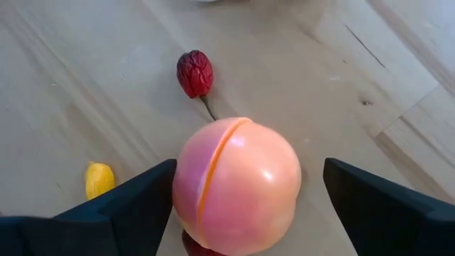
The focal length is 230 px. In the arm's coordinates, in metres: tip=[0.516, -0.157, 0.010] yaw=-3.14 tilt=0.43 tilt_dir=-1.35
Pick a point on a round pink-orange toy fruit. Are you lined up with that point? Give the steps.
Round pink-orange toy fruit: pixel (237, 180)
Going straight down, the gripper lands at: (254, 169)
Gap right in the picture ≈ -0.005 m
Gap up in the picture ≈ 0.000 m
Picture right, in the arm's axes = (cos(yaw), sin(yaw)) = (cos(-3.14), sin(-3.14)) = (-1.000, -0.002)
Picture up, in the arm's axes = (-sin(yaw), cos(yaw)) = (0.002, -1.000)
Move = gap right * picture right + gap up * picture up = -0.005 * (-1.000, -0.002) + 0.000 * (0.002, -1.000) = (0.005, 0.000) m
Goal = tip + move = (0.516, -0.157) + (0.005, 0.000) = (0.521, -0.157) m
Distance to move = sqrt(0.005^2 + 0.000^2) = 0.005 m
Lined up (within 0.02 m)? 0.005 < 0.02, so yes
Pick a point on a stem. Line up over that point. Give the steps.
Stem: pixel (202, 98)
Going straight down, the gripper lands at: (254, 169)
Gap right in the picture ≈ -0.026 m
Gap up in the picture ≈ 0.035 m
Picture right, in the arm's axes = (cos(yaw), sin(yaw)) = (cos(-3.14), sin(-3.14)) = (-1.000, -0.002)
Picture up, in the arm's axes = (-sin(yaw), cos(yaw)) = (0.002, -1.000)
Move = gap right * picture right + gap up * picture up = -0.026 * (-1.000, -0.002) + 0.035 * (0.002, -1.000) = (0.026, -0.035) m
Goal = tip + move = (0.516, -0.157) + (0.026, -0.035) = (0.542, -0.192) m
Distance to move = sqrt(0.026^2 + (-0.035)^2) = 0.044 m
Lined up before the move (within 0.02 m)? 0.044 >= 0.02, so no
